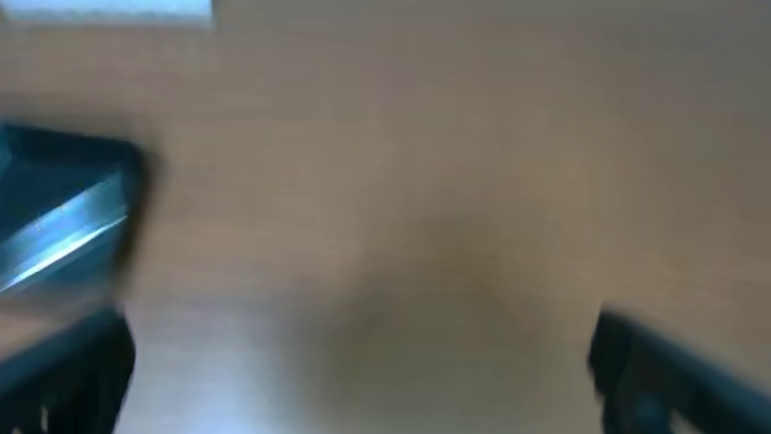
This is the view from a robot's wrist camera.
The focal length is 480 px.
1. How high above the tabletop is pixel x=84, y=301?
about 0cm
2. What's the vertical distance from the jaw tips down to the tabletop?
about 25cm
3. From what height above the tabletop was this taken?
about 36cm
